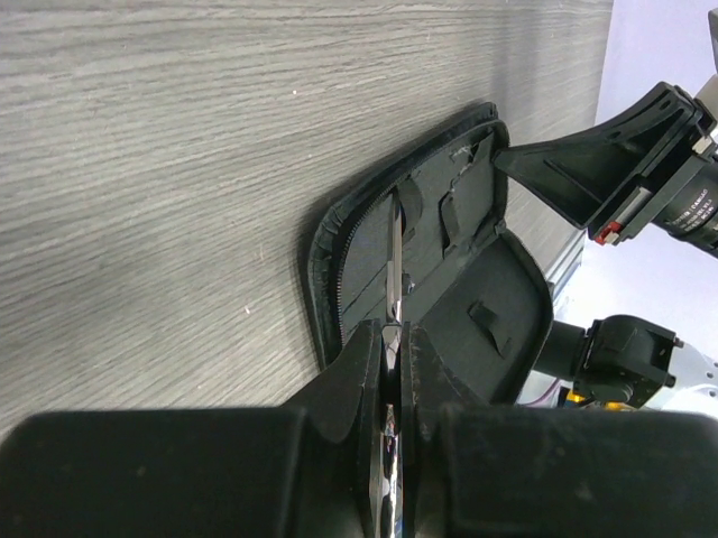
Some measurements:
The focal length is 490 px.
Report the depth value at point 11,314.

12.7 cm

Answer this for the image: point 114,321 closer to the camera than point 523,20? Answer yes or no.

Yes

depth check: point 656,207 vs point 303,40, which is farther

Point 656,207

